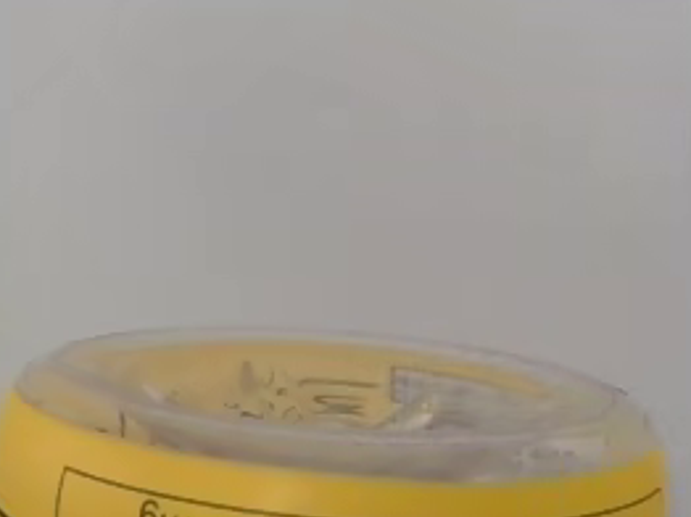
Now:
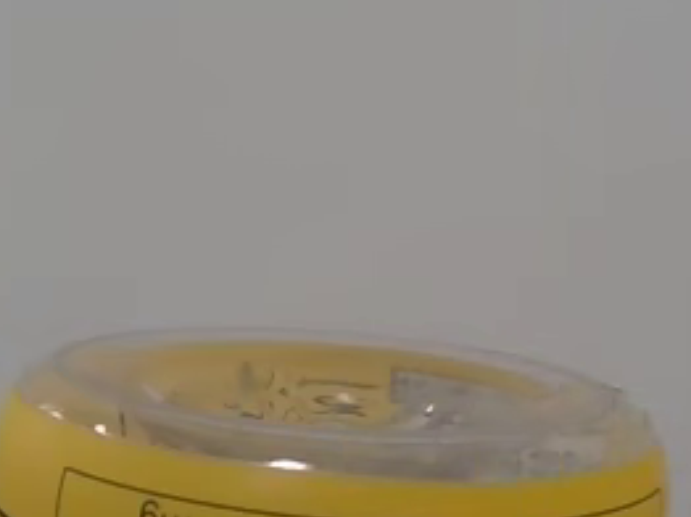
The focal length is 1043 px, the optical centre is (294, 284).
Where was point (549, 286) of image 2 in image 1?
out of view
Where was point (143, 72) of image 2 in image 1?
out of view
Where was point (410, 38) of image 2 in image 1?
out of view
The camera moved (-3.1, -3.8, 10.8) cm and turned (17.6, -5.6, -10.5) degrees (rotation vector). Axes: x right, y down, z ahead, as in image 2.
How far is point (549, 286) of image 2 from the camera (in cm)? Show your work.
Same point in image 1: out of view, so can't triangulate
Estimated depth ~ 23.4 cm
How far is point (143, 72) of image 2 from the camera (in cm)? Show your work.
Same point in image 1: out of view, so can't triangulate
Estimated depth ~ 28.1 cm
